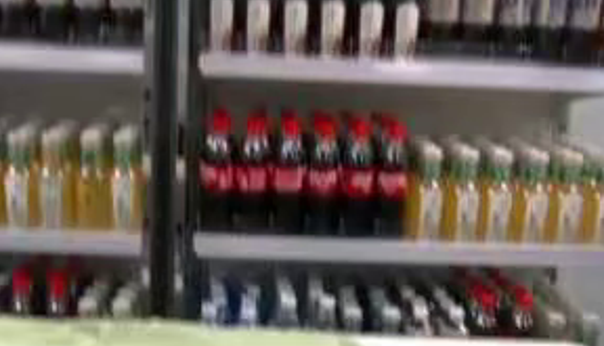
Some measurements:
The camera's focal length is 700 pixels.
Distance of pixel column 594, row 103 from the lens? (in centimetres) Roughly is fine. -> about 145 cm
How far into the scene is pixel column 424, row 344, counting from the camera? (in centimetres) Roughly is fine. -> about 51 cm
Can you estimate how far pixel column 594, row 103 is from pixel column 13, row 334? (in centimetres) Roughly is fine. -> about 128 cm
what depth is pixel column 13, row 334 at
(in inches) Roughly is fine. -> about 18 in
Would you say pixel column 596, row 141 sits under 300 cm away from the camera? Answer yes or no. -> yes
